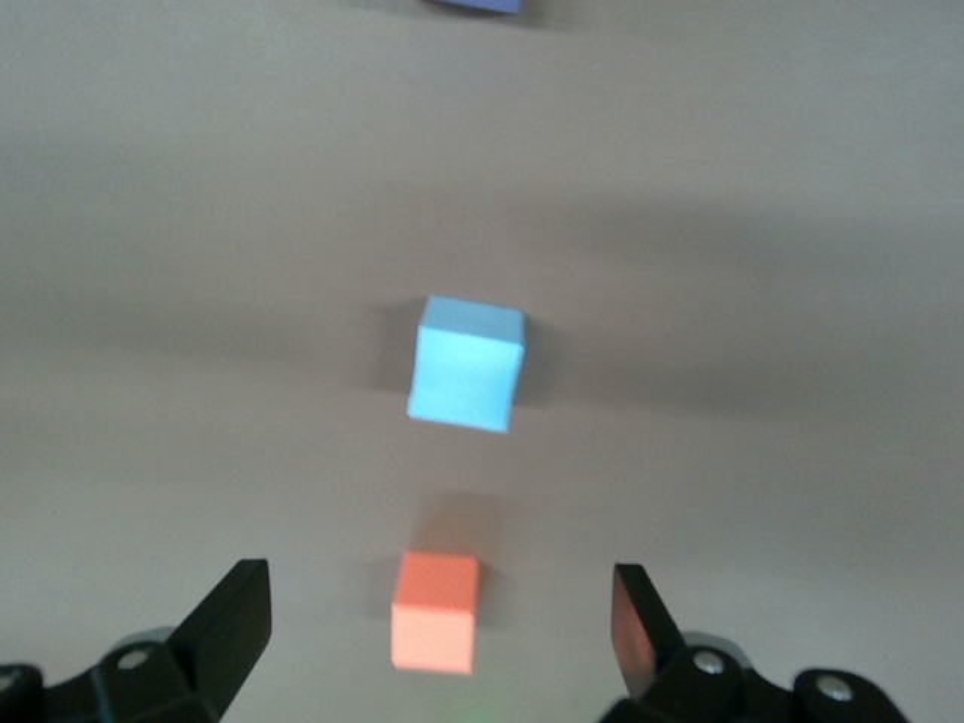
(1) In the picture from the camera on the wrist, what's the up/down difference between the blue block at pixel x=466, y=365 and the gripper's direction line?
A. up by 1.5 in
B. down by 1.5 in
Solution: A.
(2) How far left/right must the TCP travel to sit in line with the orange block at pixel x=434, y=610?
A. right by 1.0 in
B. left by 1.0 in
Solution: B.
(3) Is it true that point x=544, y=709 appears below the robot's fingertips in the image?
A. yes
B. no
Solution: A.
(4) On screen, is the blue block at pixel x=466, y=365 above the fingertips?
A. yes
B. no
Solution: A.
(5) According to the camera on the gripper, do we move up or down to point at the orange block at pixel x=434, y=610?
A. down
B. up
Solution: A.
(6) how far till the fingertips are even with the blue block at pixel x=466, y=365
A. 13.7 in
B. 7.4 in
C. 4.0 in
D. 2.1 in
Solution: B.
